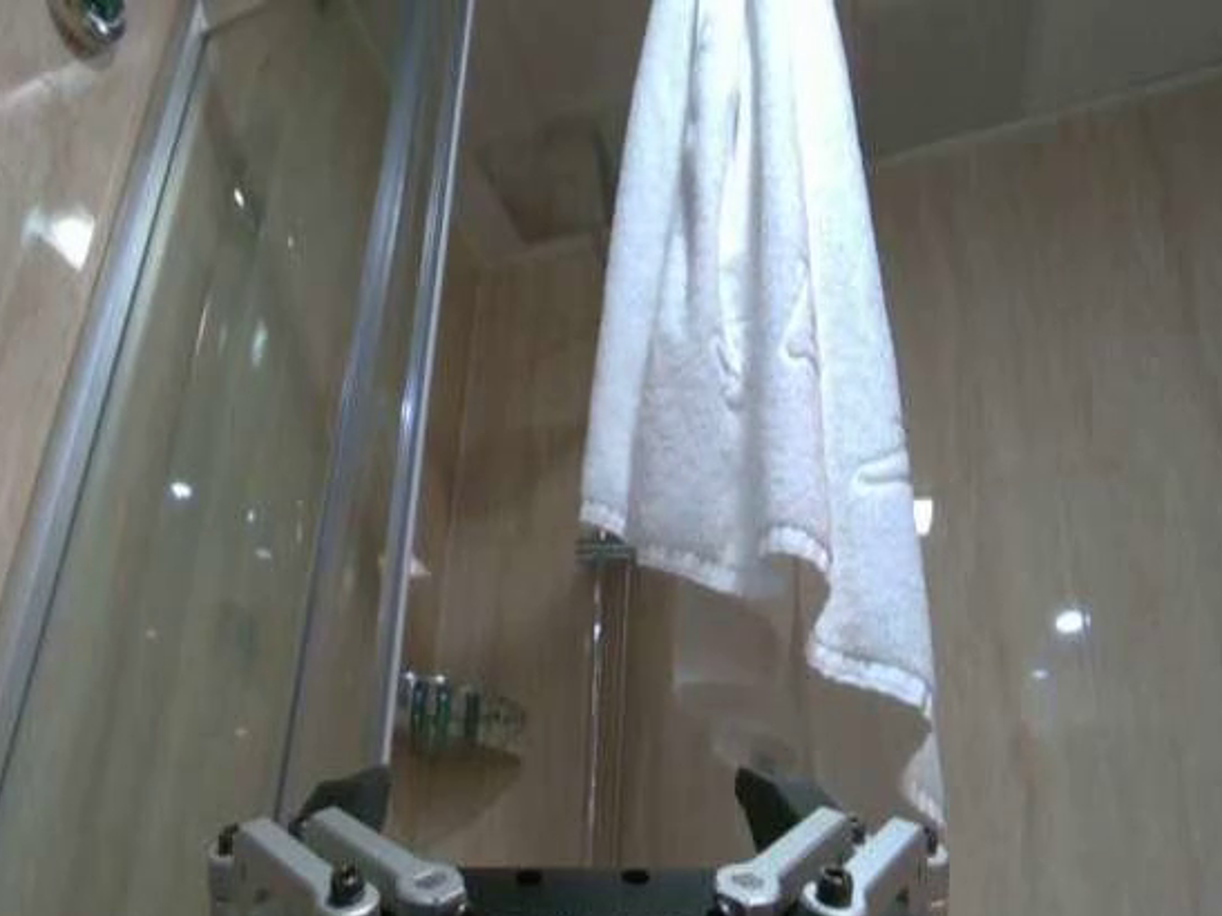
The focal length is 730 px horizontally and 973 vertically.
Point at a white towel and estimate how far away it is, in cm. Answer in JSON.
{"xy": [747, 452], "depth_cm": 59.7}
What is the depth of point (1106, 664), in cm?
111.0
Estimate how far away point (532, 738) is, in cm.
146.8
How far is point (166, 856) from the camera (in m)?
0.616
